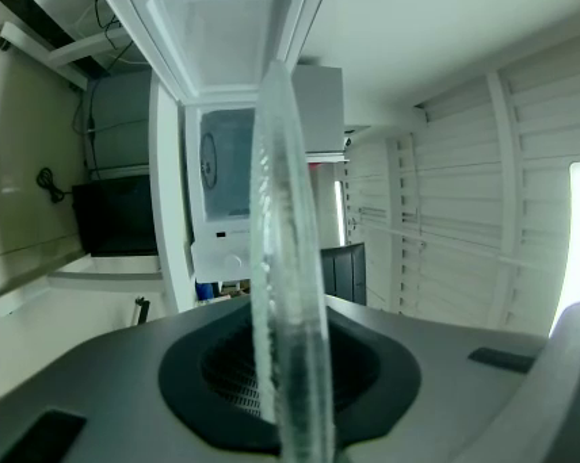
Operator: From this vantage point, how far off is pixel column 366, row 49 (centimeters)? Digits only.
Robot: 87.8
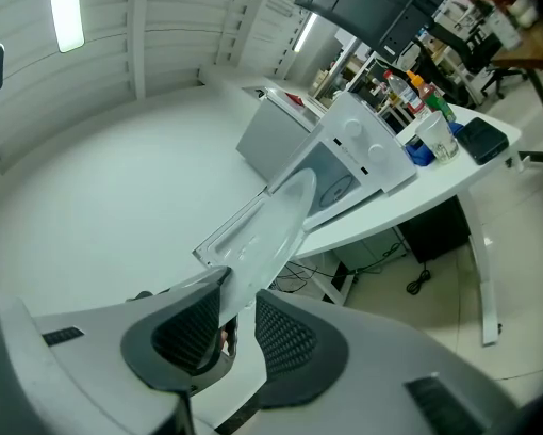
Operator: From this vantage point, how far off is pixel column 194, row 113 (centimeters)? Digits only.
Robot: 145.6
